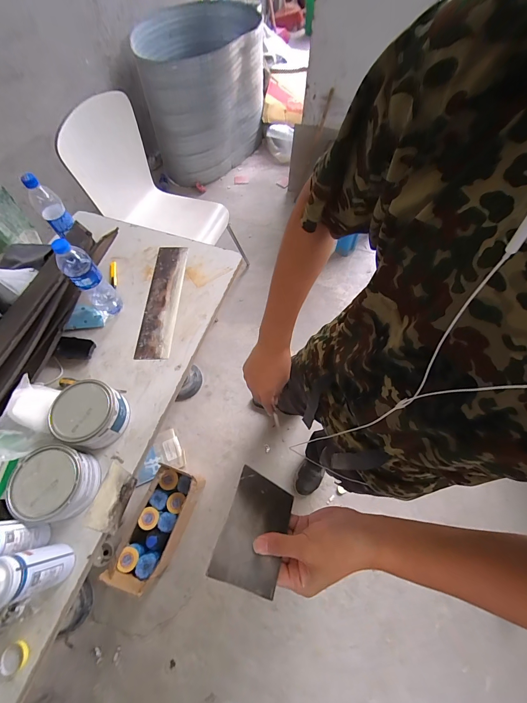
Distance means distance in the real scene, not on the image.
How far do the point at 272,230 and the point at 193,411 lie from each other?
4.038 feet

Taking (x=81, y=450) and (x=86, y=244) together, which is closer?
(x=81, y=450)

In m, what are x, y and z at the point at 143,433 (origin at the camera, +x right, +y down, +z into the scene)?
(-0.267, 0.181, 0.665)

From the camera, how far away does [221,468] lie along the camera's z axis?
4.191ft

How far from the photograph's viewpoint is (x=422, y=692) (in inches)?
39.21

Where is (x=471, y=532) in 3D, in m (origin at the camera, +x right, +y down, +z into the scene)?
(0.234, 0.204, 0.338)

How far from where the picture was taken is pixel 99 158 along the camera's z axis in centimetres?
113.6

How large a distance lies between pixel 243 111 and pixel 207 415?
203.5 cm

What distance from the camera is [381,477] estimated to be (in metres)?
0.54

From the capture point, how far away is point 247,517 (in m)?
0.36

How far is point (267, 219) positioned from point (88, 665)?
2224 mm

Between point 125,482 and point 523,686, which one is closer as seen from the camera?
point 125,482

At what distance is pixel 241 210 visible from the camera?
1.93m

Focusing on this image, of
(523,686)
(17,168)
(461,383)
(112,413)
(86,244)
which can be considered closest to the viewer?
(461,383)

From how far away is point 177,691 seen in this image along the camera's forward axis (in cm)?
99.0

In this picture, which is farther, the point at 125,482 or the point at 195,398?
the point at 195,398

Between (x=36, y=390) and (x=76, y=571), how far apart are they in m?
0.36

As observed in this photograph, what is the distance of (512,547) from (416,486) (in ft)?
0.58

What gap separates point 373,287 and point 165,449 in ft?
3.97

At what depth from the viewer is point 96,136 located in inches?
43.12

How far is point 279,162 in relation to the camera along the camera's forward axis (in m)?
2.19

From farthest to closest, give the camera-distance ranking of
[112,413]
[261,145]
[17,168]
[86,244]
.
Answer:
1. [261,145]
2. [17,168]
3. [86,244]
4. [112,413]

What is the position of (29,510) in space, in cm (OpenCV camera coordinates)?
(-42.0, 28.6, 53.7)
